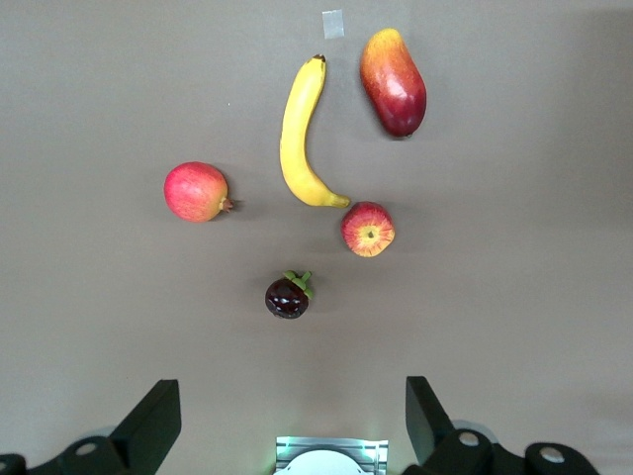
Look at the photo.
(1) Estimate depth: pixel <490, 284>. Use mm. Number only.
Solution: 562
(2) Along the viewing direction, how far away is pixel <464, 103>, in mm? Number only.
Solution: 484
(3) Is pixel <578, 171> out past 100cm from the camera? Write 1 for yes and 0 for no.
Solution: 0
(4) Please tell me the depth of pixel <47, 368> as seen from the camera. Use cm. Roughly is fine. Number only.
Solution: 65
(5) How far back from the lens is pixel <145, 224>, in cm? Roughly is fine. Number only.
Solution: 55
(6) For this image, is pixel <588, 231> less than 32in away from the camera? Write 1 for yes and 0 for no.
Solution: 1
